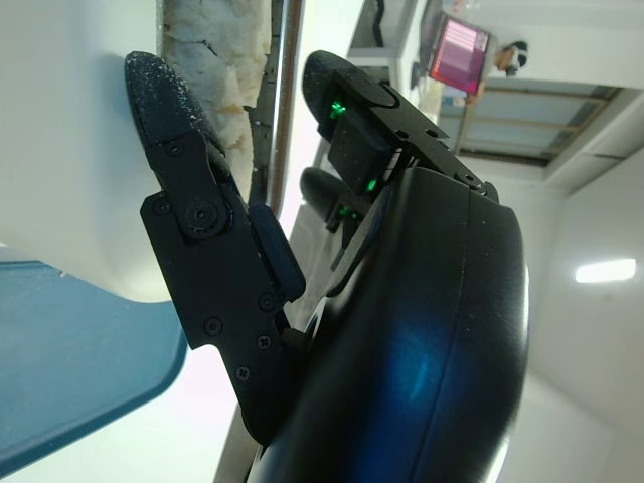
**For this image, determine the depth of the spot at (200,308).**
Close to 7.2 centimetres.

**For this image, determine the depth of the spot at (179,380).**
Close to 38.3 centimetres.

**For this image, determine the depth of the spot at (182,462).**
Close to 43.3 centimetres.

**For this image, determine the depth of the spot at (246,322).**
Close to 7.2 centimetres.

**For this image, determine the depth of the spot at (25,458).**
Close to 22.9 centimetres.

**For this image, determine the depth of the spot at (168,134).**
Close to 7.7 centimetres.

